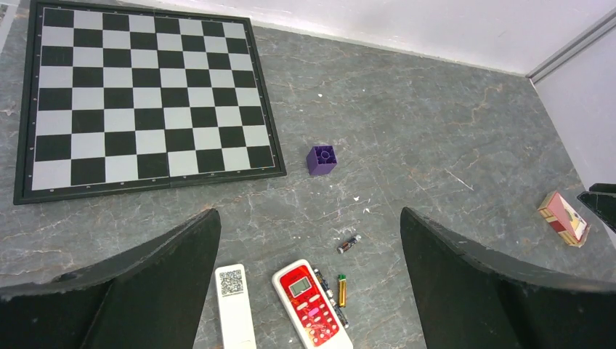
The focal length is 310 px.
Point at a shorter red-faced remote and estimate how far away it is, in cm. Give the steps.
Position in the image: (312, 305)
Edge pixels: (292, 321), (328, 302)
Apparent size = √((328 - 292)² + (321 - 302)²) = 41 px
True size ≈ 5.3 cm
Distance from the camera = focal length · true size / apparent size = 310 · 5.3 / 41 = 40.1 cm
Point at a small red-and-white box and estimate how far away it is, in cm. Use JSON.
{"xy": [563, 218], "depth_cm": 61.9}
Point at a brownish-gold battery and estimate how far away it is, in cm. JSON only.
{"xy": [341, 290], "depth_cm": 43.0}
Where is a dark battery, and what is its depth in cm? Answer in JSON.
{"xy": [348, 244], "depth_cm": 46.0}
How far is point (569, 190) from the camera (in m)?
0.696
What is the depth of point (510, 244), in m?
0.572
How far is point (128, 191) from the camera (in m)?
0.391
